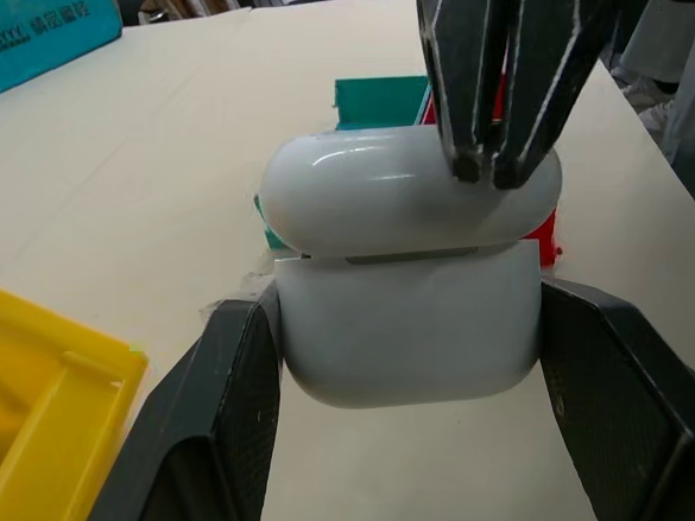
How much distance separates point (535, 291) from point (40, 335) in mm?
165

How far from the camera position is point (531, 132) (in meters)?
0.062

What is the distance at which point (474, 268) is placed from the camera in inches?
3.26

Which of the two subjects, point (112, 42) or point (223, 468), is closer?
point (223, 468)

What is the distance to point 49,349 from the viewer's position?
0.170 meters

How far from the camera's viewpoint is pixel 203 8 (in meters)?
1.033

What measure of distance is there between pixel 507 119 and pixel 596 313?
3.4 cm

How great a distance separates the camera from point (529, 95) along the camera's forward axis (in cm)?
6.2

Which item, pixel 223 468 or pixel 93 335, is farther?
pixel 93 335

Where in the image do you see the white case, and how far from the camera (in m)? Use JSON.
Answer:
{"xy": [409, 281], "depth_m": 0.083}

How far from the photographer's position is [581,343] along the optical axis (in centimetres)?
7.6

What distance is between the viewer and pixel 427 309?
0.272 ft

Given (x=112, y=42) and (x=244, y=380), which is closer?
(x=244, y=380)

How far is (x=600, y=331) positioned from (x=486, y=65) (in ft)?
0.142

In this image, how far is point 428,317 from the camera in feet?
0.272

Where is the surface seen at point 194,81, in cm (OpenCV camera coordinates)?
(-18.4, -21.5, 56.5)

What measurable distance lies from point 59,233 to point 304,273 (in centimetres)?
32.2

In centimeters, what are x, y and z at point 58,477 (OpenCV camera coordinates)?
(-8.9, 6.7, 14.5)
